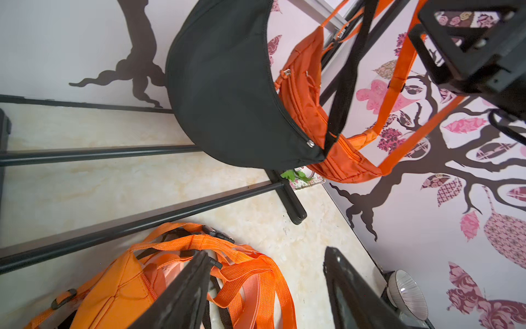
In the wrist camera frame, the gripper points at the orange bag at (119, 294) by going down.
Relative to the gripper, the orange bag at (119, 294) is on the left.
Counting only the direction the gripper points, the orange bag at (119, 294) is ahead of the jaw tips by 5.8 centimeters.
